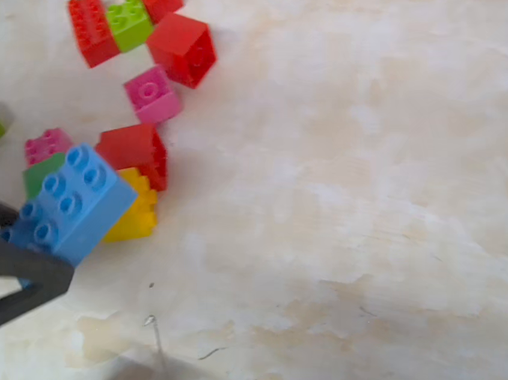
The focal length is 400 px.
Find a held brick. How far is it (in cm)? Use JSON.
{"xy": [77, 202], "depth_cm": 18.2}
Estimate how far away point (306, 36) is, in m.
0.306
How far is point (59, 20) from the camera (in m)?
0.395
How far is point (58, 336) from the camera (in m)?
0.259
